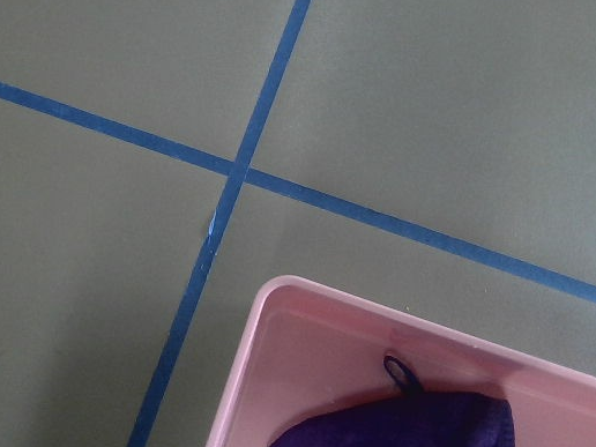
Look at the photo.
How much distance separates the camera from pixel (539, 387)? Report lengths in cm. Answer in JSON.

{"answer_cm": 32.1}

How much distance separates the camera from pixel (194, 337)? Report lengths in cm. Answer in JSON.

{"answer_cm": 31.9}

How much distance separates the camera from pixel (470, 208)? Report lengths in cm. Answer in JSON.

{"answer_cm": 34.9}

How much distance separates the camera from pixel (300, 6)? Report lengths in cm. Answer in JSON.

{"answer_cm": 36.5}

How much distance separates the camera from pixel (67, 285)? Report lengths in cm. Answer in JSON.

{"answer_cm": 31.8}

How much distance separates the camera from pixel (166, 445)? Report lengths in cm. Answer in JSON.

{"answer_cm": 30.7}

